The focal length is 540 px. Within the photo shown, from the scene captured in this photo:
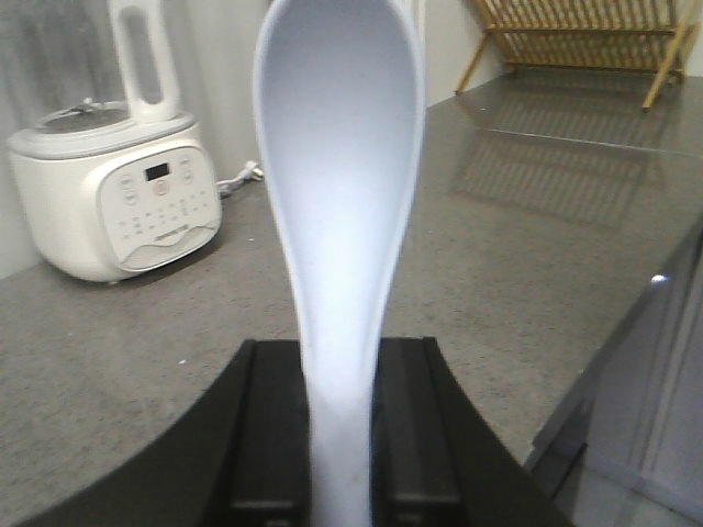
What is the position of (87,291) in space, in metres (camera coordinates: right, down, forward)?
(-0.296, 0.059, 0.652)

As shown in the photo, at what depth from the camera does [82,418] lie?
1.532 ft

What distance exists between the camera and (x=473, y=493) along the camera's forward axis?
0.233ft

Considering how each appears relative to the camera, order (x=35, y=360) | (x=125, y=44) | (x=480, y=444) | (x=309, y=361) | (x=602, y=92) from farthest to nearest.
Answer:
(x=602, y=92)
(x=125, y=44)
(x=35, y=360)
(x=309, y=361)
(x=480, y=444)

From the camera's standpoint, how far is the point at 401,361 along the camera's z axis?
0.341 feet

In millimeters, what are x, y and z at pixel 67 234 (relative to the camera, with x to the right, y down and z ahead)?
(-299, -8, 610)

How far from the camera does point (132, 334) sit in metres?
0.57

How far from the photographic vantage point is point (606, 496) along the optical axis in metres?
1.17

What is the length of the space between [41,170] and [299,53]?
56.4cm

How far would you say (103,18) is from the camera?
0.60 m

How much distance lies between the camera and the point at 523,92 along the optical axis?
52.12 inches

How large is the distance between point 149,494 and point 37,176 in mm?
617

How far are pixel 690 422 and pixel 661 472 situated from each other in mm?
163

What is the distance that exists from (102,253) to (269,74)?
55.4cm

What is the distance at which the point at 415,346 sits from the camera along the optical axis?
0.358 ft

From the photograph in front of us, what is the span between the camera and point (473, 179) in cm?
87.6

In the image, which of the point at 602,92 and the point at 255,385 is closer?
the point at 255,385

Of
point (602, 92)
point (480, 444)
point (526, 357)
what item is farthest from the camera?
point (602, 92)

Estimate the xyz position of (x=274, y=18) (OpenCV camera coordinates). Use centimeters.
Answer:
(-1.3, -4.5, 11.0)

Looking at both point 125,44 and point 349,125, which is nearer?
point 349,125

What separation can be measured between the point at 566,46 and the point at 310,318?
1417mm

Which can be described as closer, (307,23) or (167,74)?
(307,23)

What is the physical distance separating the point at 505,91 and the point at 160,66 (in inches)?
37.99
